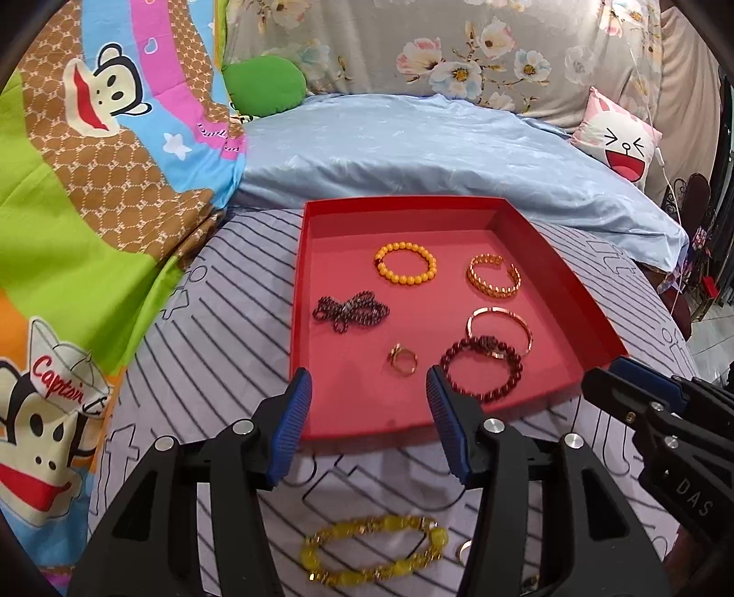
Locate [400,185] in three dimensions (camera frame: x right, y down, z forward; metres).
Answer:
(0.053, -0.180, 0.423)

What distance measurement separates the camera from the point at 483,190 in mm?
416

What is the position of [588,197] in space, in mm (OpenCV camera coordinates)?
(441, -202, 408)

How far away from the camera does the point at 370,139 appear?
495 millimetres

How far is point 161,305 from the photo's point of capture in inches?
10.40

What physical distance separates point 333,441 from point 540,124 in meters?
1.32

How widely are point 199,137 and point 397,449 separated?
1.877 ft

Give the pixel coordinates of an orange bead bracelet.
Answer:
[405,265]

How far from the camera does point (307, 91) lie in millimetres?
907

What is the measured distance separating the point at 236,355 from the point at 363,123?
0.63m

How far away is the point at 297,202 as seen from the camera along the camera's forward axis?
0.44 m

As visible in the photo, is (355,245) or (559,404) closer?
(559,404)

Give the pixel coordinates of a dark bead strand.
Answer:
(350, 311)

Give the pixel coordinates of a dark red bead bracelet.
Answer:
[482,371]

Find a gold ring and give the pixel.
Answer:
[403, 360]

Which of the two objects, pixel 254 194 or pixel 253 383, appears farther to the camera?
pixel 254 194

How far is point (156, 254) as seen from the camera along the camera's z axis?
25.4 cm

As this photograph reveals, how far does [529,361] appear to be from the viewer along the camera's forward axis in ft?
0.66

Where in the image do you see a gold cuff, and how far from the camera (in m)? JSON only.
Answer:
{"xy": [493, 275], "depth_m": 0.274}

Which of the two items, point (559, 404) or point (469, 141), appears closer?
point (559, 404)

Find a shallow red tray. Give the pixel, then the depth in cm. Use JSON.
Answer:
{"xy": [542, 256], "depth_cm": 24.7}

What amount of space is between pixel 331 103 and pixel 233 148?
586 millimetres

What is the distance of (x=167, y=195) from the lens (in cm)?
31.9
